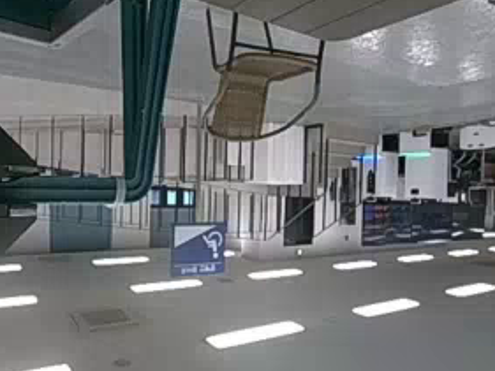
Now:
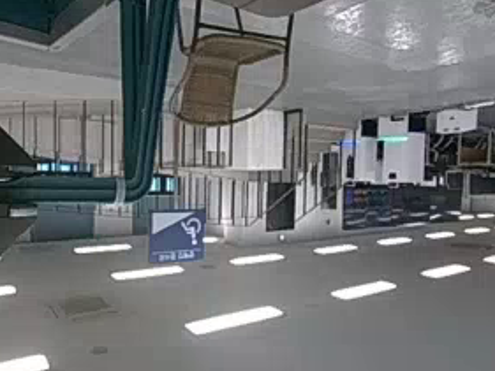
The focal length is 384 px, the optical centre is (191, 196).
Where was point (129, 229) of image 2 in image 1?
[147, 241]
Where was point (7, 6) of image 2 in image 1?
moved
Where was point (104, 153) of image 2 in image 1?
hidden
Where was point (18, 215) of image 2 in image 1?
on the gripper
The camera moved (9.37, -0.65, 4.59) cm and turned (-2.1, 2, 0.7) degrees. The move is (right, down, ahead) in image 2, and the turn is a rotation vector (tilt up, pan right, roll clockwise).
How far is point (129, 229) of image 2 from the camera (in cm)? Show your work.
In image 1: (147, 241)
Lens distortion: small
Without the rotation = (147, 241) rotated by (2.1, -2, -0.7) degrees = (134, 228)
Disparity in x = 134 − 129 = 5 px, too small to triangulate
Depth ≈ 867.7 cm
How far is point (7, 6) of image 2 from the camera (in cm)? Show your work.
In image 1: it moved, so can't triangulate
Depth ≈ 37.1 cm
